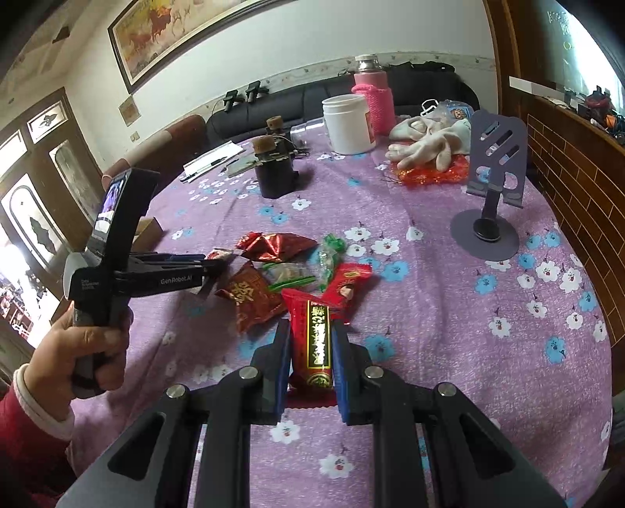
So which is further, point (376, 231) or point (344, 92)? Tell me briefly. Point (344, 92).
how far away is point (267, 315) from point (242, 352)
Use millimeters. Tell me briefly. Close to 40 millimetres.
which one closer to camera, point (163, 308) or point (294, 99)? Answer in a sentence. Point (163, 308) is nearer the lens.
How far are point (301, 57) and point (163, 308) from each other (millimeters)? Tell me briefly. Just about 1718 millimetres.
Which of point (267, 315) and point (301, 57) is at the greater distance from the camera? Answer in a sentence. Point (301, 57) is deeper.
